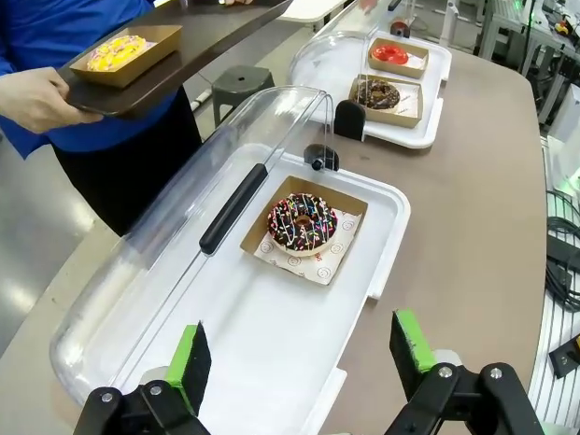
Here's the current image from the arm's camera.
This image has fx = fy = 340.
**Question:** Which has more distance from the camera: the sprinkled chocolate-iced donut @ (304, 223) or pixel (389, 157)?
**Answer:** Pixel (389, 157)

**Question:** How far off is pixel (547, 321) from whoever took this picture?
**Answer:** 20.2 inches

**Question:** What depth would a depth sensor at the camera report for pixel (513, 232)?
**Answer:** 18.5 inches

**Question:** Pixel (397, 221) or pixel (473, 70), which one's closer?
**Answer:** Pixel (397, 221)

**Question:** the depth at pixel (323, 412)?
**Answer:** 12.8 inches

**Question:** At what distance from the camera does pixel (325, 254) appear?
**Answer:** 17.7 inches

**Question:** Any idea how far pixel (389, 157) is from the sprinkled chocolate-iced donut @ (304, 223)?
**Answer:** 9.0 inches

